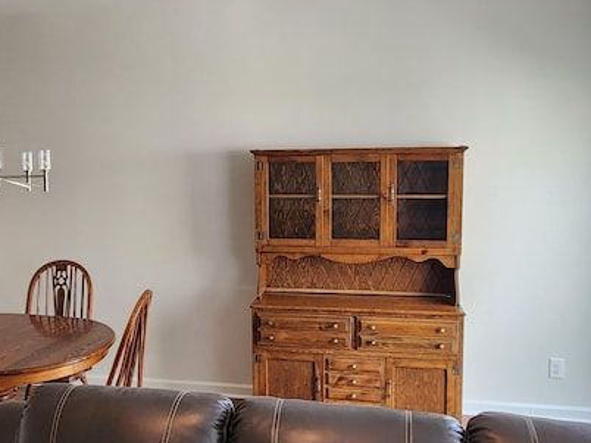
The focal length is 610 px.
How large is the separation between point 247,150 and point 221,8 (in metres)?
0.91

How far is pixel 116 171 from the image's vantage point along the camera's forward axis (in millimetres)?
3985

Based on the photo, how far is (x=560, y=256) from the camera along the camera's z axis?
148 inches

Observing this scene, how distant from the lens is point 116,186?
3.99 meters

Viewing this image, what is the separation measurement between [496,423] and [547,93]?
2.62m

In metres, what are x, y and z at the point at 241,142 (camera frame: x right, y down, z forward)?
(-0.35, -0.51, 3.88)

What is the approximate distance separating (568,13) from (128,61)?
8.69 ft

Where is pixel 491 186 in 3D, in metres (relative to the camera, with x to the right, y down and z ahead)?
(1.15, -0.21, 3.75)

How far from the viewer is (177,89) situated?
3902mm

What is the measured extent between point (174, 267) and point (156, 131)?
0.91 meters

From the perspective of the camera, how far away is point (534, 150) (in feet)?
12.2

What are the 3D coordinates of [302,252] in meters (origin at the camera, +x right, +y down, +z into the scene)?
(0.03, 0.18, 3.61)

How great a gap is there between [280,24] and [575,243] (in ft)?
7.19

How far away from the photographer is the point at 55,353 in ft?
8.53

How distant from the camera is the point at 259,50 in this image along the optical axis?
3.83 metres

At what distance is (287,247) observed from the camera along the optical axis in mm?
3620

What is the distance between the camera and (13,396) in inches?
134

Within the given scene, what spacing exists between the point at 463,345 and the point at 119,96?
2.66 m
